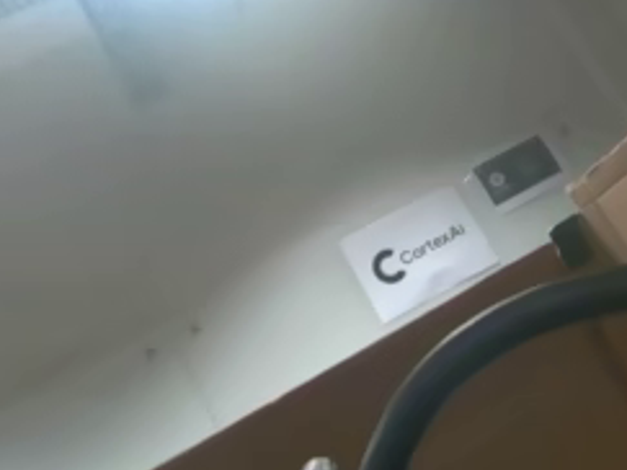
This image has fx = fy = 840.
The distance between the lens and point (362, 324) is 252 cm.
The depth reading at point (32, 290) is 250 cm.
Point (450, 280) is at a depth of 261 cm.
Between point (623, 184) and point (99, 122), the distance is 193 cm.
